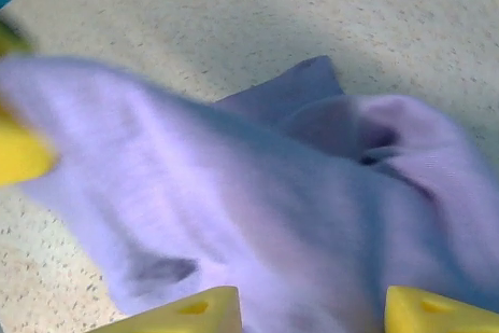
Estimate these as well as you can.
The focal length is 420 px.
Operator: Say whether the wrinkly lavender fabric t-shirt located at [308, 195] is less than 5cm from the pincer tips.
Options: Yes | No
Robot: Yes
